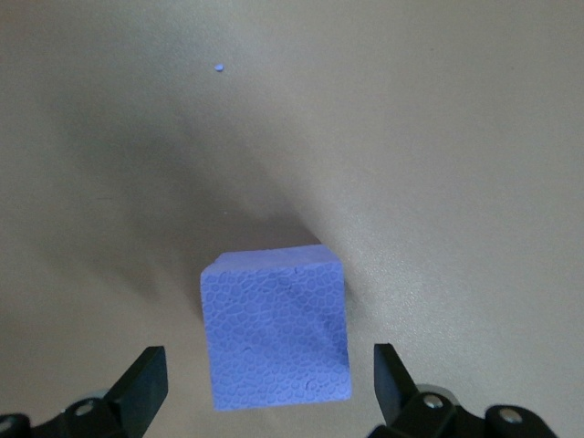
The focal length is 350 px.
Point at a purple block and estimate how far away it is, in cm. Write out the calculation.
Pixel: (275, 301)
Endpoints: (206, 333), (345, 321)
Size in the image = sqrt((345 - 206)^2 + (333 - 321)^2) = 140 px
Physical size: about 5.8 cm
Distance = focal length * physical size / size in the image = 350 * 5.8 / 140 = 14.5 cm
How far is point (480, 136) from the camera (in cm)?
20.4
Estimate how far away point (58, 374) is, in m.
0.20
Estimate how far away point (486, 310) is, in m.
0.21
